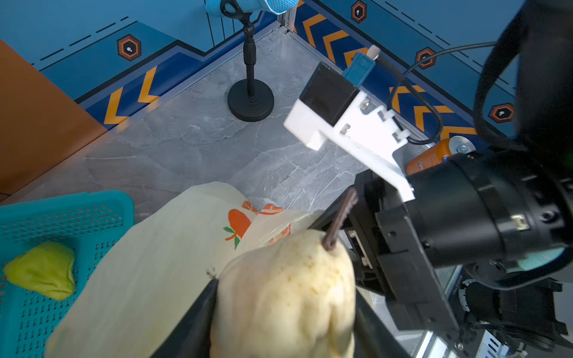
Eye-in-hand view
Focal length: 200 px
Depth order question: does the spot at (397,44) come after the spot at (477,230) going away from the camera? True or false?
True.

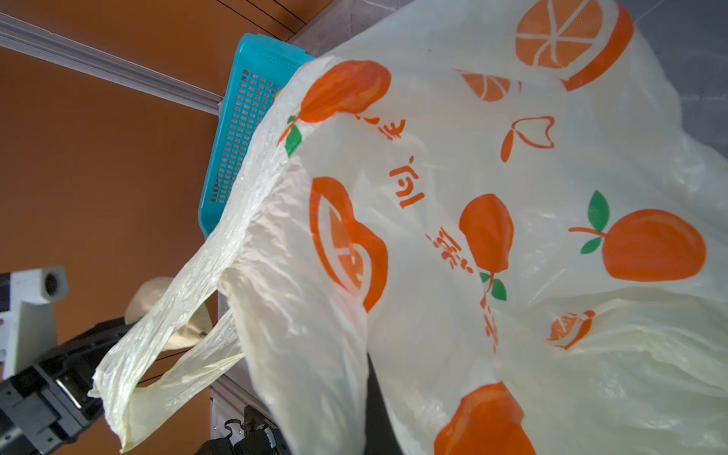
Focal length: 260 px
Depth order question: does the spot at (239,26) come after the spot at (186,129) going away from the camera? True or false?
False.

